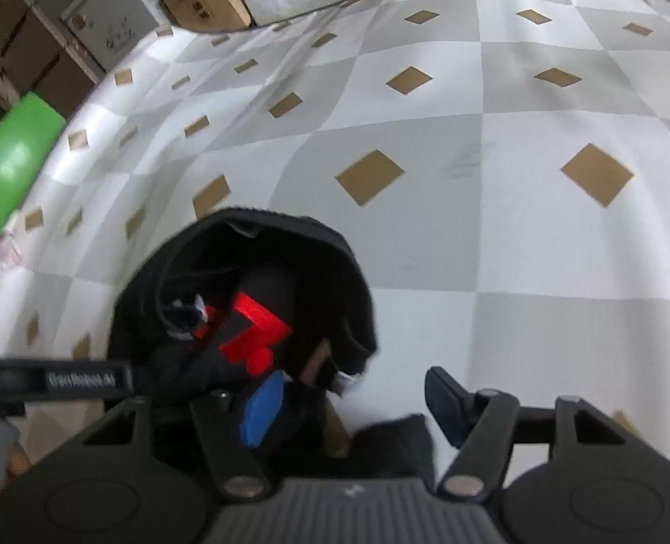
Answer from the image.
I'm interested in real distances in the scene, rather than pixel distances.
**Can you estimate how far the spot at pixel x=450, y=269 is from the spot at pixel x=263, y=33? Use a full sentence.**
The distance of the spot at pixel x=263, y=33 from the spot at pixel x=450, y=269 is about 76.4 centimetres.

**Along the viewing direction, how far away is the spot at pixel x=450, y=269? Use a full sentence.**
The distance between the lens and the spot at pixel x=450, y=269 is 21.5 centimetres.

**So how far is the spot at pixel x=598, y=359 from the spot at pixel x=569, y=512? Use a full sentence.**
A straight line from the spot at pixel x=598, y=359 to the spot at pixel x=569, y=512 would be 15.1 centimetres long.

